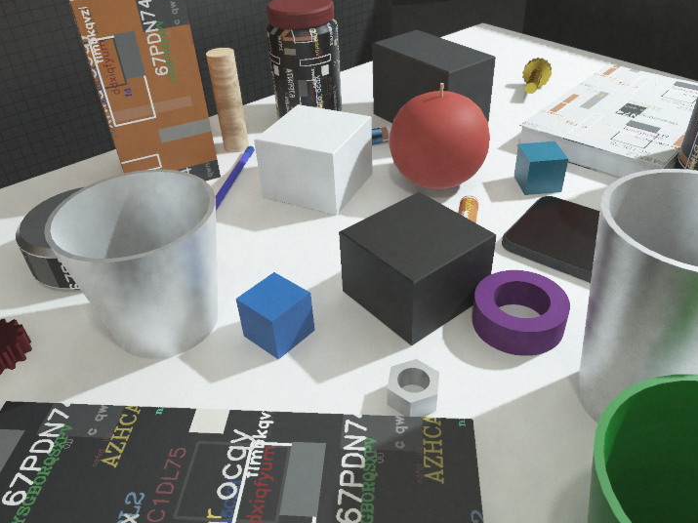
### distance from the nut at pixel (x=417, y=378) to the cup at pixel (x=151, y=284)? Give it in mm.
About 147 millimetres

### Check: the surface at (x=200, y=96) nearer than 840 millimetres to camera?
Yes

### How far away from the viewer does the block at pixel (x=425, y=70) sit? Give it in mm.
About 507 millimetres

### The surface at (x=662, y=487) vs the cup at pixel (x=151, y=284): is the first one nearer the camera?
Yes

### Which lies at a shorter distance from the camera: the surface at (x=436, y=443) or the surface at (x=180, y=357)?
The surface at (x=436, y=443)

